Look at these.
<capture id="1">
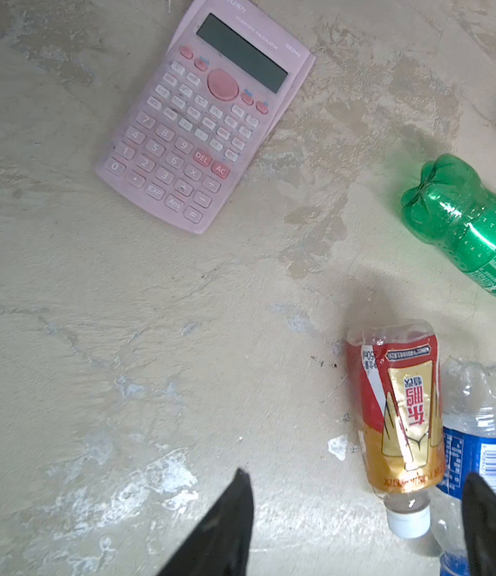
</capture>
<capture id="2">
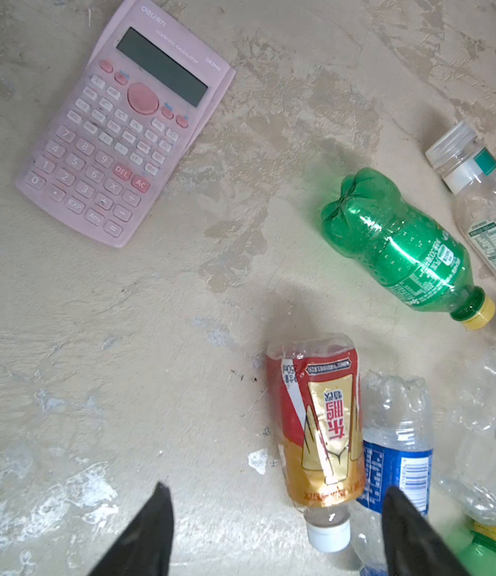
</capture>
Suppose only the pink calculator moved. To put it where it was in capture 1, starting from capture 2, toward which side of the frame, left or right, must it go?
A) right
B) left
A) right
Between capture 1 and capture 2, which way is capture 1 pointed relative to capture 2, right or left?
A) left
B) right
A) left
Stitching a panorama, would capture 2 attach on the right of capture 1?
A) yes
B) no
A) yes
